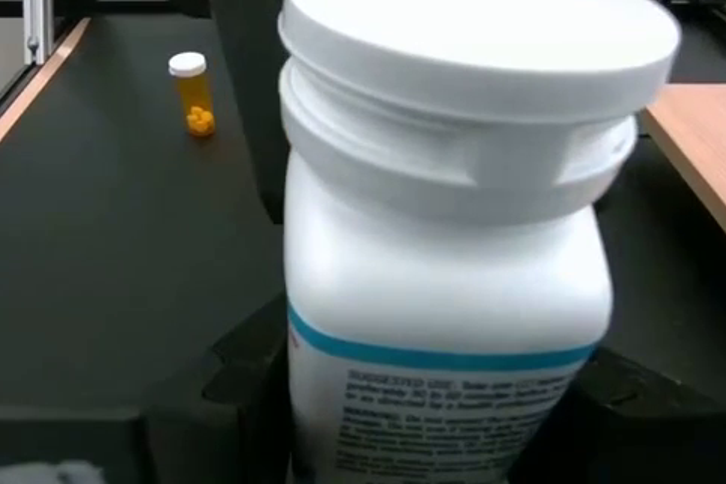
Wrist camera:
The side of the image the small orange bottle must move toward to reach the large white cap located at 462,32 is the right.
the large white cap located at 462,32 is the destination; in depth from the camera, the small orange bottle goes closer
